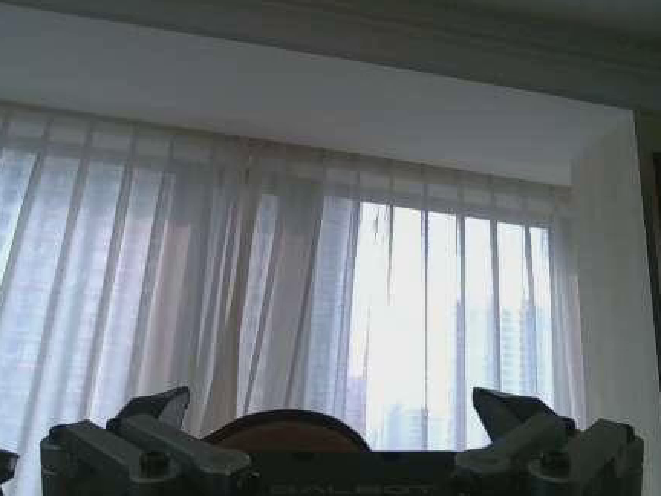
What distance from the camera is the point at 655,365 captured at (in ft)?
6.183

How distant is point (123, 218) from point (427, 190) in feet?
4.759

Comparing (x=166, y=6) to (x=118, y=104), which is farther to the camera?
(x=118, y=104)

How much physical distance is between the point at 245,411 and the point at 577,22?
192.6 centimetres

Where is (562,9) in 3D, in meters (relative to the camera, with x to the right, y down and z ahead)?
(0.786, -0.810, 2.075)

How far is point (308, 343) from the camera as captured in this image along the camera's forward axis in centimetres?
262.4

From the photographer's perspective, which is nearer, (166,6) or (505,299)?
(166,6)

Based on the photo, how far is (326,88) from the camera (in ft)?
7.266

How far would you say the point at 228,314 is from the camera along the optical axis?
2.562 meters

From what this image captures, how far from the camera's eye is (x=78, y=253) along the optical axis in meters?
2.533

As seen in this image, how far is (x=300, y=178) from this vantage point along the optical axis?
2.882 meters

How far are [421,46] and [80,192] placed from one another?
158.6 cm

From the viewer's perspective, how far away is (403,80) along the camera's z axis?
6.951 ft

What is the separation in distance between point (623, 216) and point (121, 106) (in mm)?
2001

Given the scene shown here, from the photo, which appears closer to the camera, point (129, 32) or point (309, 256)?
point (129, 32)

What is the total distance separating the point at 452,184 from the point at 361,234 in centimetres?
55.3

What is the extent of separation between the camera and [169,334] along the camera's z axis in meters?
2.500

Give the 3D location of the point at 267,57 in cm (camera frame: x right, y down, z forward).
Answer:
(-21.8, -65.3, 205.2)

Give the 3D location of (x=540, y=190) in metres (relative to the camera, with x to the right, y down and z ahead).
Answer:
(1.073, -0.293, 3.110)

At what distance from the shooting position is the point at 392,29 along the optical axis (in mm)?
2096

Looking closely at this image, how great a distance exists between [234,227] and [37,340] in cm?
95.6
